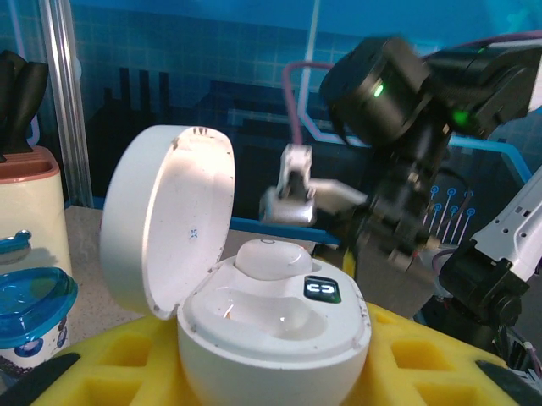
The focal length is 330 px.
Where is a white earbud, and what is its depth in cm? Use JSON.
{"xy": [269, 256], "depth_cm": 8.5}
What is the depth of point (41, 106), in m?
0.660
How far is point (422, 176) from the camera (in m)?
0.263
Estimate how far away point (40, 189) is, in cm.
37.2
